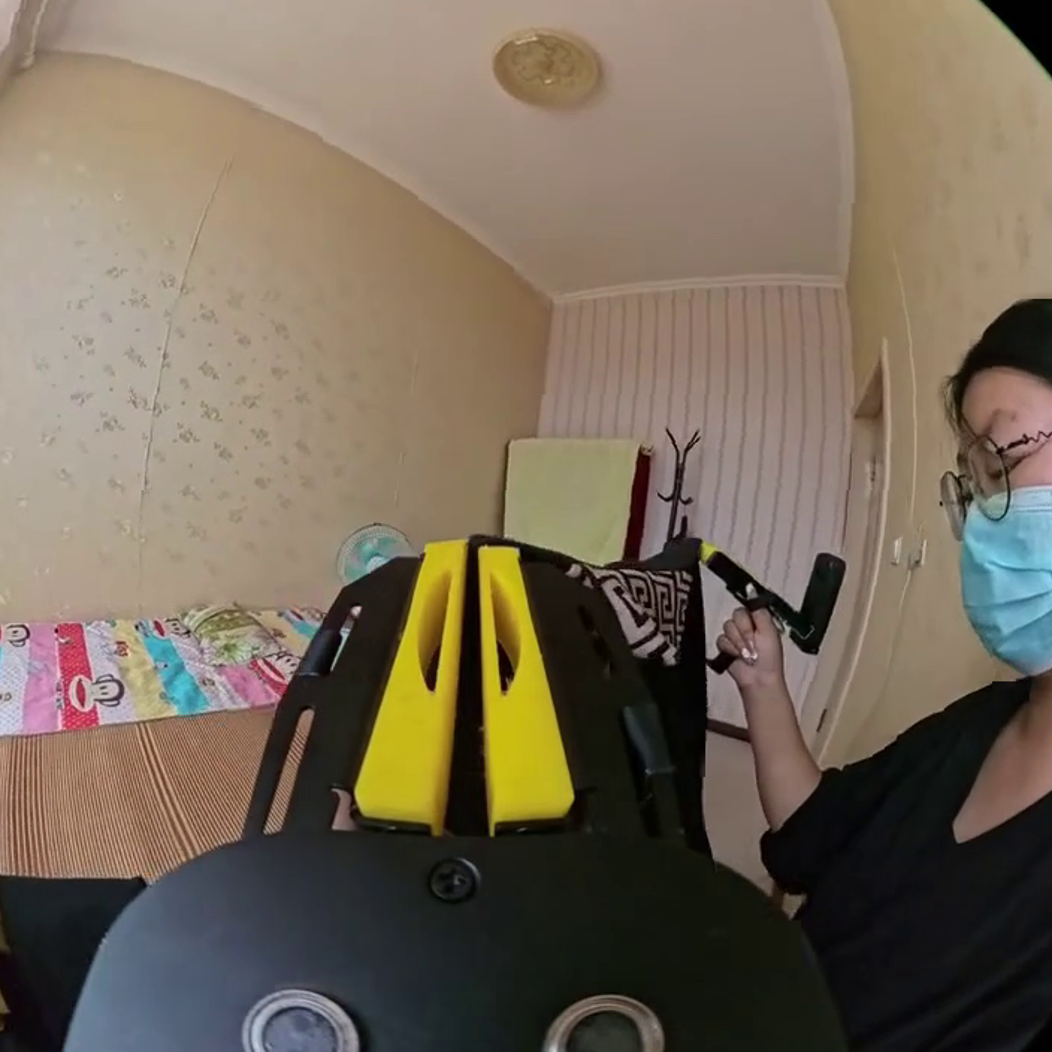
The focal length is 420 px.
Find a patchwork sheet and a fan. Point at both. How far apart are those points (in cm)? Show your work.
Patchwork sheet: pixel (114, 670), depth: about 99.9 cm
Fan: pixel (374, 546), depth: about 188.6 cm
Gap across the image: about 77.0 cm
Depth gap = 188.6 - 99.9 = 88.7 cm
Distance = sqrt(gap across the image^2 + depth gap^2) = sqrt(77.0^2 + 88.7^2) = 117.5 cm
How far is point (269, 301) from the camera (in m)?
1.54
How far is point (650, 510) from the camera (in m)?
2.58
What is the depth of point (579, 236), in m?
2.23
